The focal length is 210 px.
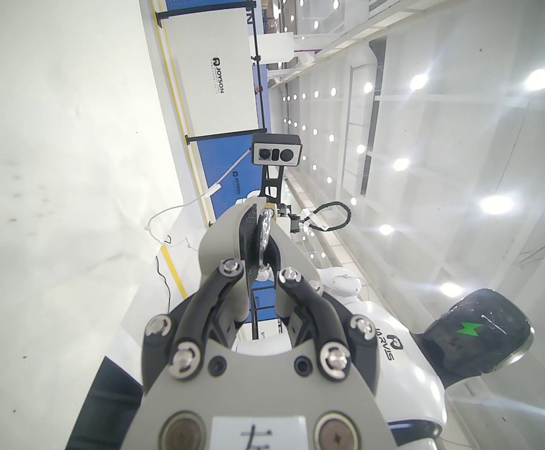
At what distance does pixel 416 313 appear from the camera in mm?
4334

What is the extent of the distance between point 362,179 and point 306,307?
6259 mm

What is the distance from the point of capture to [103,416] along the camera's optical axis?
0.496 meters

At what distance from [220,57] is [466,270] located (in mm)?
4987

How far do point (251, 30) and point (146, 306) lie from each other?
3.155 m

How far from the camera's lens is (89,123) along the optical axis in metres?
0.281

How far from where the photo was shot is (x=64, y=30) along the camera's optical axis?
226 mm

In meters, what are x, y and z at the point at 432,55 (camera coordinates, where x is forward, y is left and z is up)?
(3.216, -2.912, 2.943)

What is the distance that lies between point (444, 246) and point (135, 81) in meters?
4.920

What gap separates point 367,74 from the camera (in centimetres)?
467.9

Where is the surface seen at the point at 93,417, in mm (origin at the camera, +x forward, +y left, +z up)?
(469, 446, -498)

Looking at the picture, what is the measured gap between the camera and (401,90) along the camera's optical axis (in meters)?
3.928

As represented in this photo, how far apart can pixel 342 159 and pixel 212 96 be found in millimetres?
4635

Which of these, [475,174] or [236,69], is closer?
[236,69]

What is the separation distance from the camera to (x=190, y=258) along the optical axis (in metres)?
2.585

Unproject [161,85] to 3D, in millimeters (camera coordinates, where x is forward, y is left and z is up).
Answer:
(2241, 1178, 1588)

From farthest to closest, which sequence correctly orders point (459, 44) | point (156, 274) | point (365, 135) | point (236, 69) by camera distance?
point (365, 135)
point (459, 44)
point (236, 69)
point (156, 274)

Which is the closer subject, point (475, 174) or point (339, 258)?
point (475, 174)

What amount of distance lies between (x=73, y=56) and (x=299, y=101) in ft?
27.060

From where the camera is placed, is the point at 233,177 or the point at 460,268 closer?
the point at 233,177

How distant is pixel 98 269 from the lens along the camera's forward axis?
282mm

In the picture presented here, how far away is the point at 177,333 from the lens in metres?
0.068

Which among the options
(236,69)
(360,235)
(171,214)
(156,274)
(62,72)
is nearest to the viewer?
(62,72)
